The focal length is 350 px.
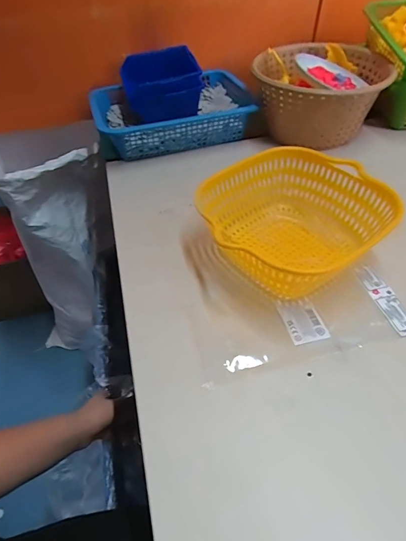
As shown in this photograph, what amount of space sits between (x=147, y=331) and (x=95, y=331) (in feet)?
1.348

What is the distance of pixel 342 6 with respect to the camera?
2.441 feet

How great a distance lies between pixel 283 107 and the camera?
0.573m

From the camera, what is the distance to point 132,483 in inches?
24.56

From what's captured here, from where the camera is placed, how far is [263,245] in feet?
1.492

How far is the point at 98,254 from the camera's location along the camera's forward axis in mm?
924

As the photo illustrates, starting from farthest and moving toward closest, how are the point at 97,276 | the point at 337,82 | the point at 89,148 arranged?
the point at 97,276 → the point at 89,148 → the point at 337,82

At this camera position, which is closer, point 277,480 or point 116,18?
point 277,480

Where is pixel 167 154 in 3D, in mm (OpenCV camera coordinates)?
(-65, -209, 626)

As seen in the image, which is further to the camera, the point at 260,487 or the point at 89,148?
the point at 89,148

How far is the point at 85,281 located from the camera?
91.1cm

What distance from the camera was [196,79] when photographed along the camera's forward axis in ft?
1.951

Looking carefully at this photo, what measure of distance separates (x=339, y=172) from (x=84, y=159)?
529 millimetres

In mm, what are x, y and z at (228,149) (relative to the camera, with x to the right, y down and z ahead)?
(46, -220, 632)

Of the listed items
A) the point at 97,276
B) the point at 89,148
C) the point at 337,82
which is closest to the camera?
the point at 337,82

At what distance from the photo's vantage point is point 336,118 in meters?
0.561

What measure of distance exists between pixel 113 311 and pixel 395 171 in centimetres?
63.4

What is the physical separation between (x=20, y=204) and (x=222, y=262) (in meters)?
0.469

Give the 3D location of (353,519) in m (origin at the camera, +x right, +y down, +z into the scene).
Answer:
(0.158, 0.262, 0.366)

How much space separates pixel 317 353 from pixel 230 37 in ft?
2.948

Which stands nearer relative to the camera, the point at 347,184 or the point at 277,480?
the point at 277,480

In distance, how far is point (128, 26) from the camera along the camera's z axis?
64.8 centimetres

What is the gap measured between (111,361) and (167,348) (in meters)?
0.369
